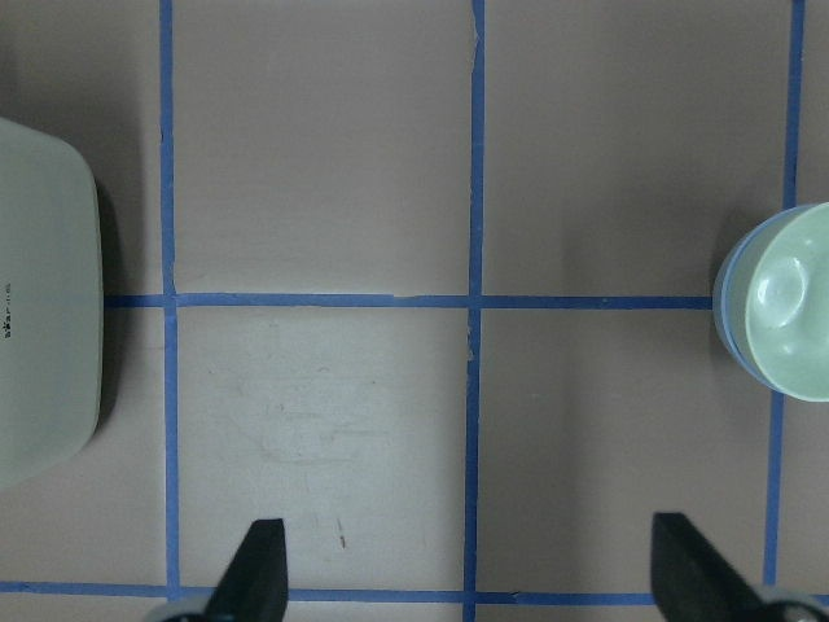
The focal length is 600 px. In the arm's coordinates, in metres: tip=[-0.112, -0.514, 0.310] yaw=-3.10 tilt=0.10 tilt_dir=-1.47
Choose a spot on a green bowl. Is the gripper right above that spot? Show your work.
Green bowl: at (789, 318)
Going straight down, the gripper lands at: (440, 382)
Offset right in the picture ≈ 0.265 m
Offset up in the picture ≈ 0.046 m
Picture right, in the arm's axes = (cos(yaw), sin(yaw)) = (cos(-3.10), sin(-3.10)) = (-0.999, -0.042)
Picture up, in the arm's axes = (-sin(yaw), cos(yaw)) = (0.042, -0.999)
Move = offset right * picture right + offset up * picture up = 0.265 * (-0.999, -0.042) + 0.046 * (0.042, -0.999) = (-0.263, -0.057) m
New position = tip + move = (-0.112, -0.514) + (-0.263, -0.057) = (-0.375, -0.571) m
Distance to move = sqrt((-0.263)^2 + (-0.057)^2) = 0.269 m
Lined up (within 0.02 m)? 0.269 >= 0.02, so no
